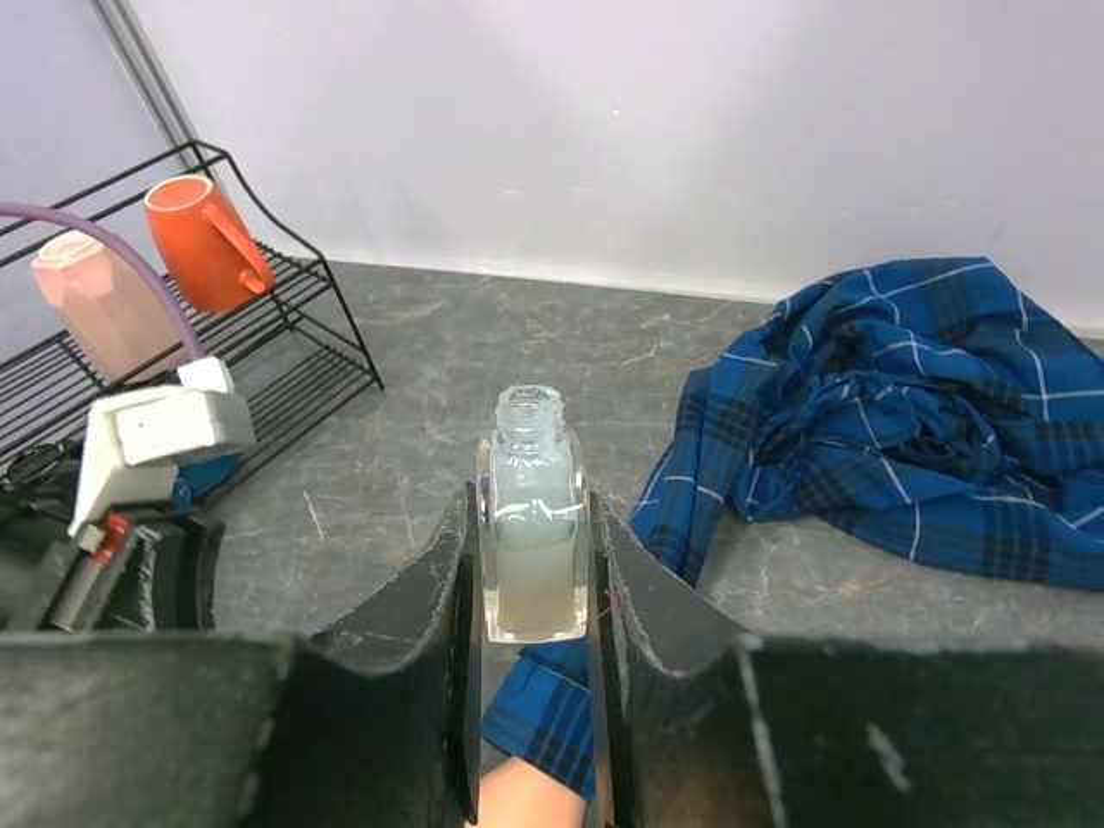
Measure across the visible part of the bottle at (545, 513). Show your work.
Physical size ~ 1.9 cm
Endpoints: (481, 515), (588, 512)
Size in pixels = sqrt((588 - 481)**2 + (515 - 512)**2) = 107 px
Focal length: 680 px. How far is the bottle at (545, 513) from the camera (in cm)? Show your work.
Distance from the camera = focal length * physical size / size in pixels = 680 * 1.9 / 107 = 12.1 cm
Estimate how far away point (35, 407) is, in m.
0.790
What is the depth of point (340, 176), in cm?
88.2
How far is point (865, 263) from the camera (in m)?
0.706
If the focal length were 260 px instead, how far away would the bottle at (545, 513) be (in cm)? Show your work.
Distance from the camera = focal length * physical size / size in pixels = 260 * 1.9 / 107 = 4.6 cm
